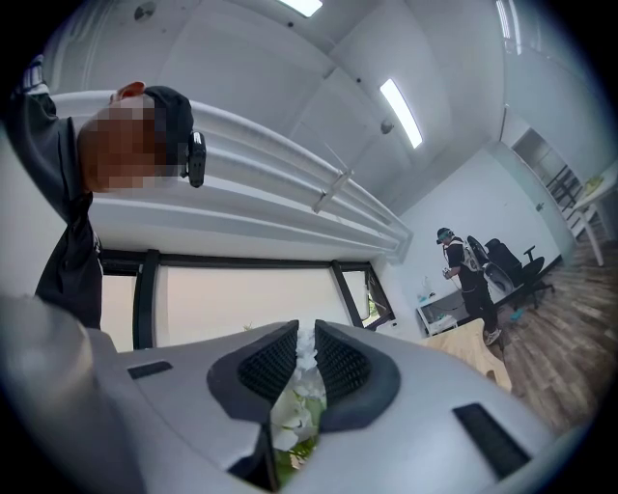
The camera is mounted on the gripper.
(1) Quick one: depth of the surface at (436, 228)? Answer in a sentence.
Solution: The surface at (436, 228) sits 81 inches from the camera.
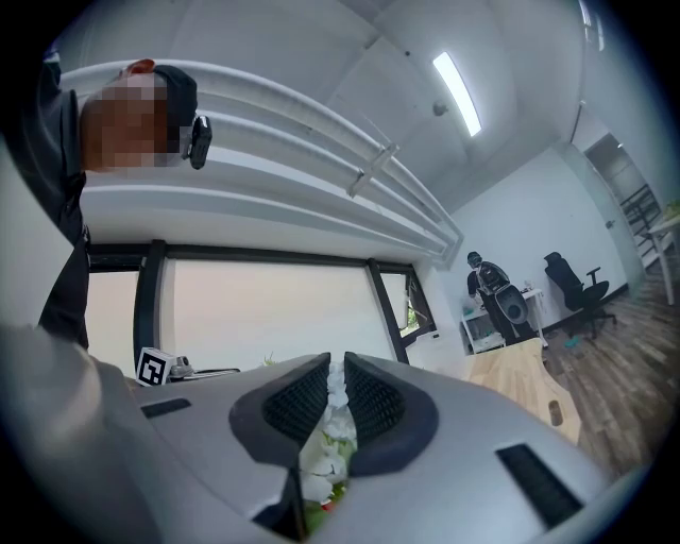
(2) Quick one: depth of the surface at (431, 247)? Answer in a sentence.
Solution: The surface at (431, 247) sits 86 inches from the camera.
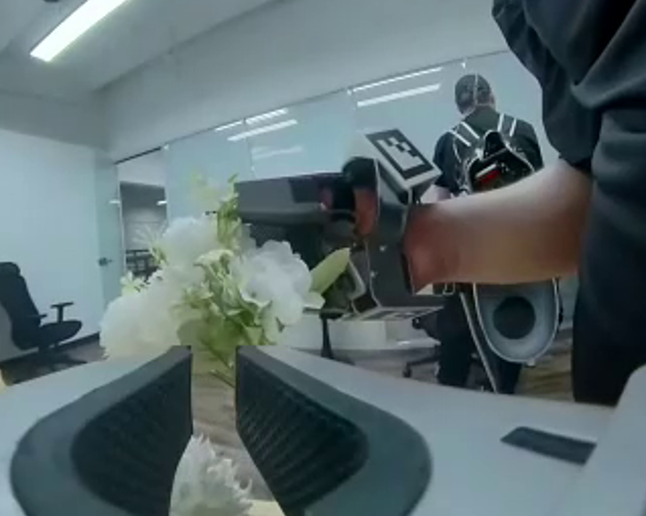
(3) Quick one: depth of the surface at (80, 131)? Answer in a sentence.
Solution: The surface at (80, 131) sits 101 inches from the camera.
